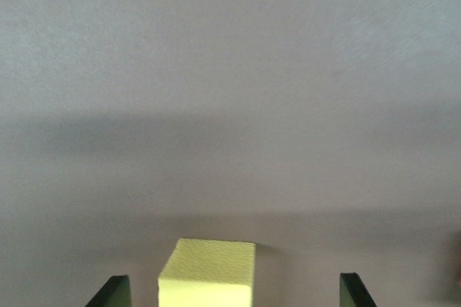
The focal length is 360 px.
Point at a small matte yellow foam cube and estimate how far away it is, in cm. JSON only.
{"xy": [206, 280], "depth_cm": 21.3}
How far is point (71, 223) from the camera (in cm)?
28.1
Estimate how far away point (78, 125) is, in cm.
26.4
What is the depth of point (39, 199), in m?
0.278
